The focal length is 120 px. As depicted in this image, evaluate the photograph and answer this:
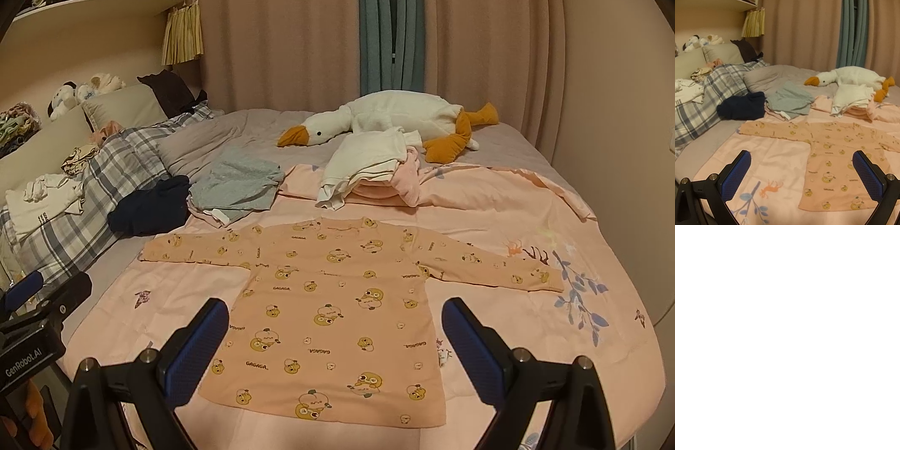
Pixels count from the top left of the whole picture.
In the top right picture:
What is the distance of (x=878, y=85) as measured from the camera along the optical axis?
2.606 ft

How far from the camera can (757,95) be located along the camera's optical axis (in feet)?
2.348

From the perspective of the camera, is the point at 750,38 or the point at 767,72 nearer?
the point at 767,72

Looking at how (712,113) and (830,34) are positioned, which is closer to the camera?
(712,113)

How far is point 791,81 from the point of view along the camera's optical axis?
3.616 ft

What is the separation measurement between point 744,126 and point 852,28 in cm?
147.7

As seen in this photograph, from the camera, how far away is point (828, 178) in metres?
0.349

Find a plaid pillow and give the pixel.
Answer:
(695, 107)

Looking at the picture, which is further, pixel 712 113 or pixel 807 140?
pixel 712 113

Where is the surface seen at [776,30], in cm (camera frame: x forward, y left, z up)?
(133.7, 18.4, 108.4)

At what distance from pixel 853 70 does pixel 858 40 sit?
0.537 metres

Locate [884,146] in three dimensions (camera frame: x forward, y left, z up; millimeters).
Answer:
(429, -469, -166)

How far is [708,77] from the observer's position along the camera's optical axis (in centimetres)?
67.6

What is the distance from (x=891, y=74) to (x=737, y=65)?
176.1 cm

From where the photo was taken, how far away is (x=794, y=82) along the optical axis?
1.078m

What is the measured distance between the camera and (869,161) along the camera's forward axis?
2.99 inches

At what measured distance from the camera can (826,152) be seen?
1.485 feet

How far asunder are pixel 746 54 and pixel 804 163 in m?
1.291
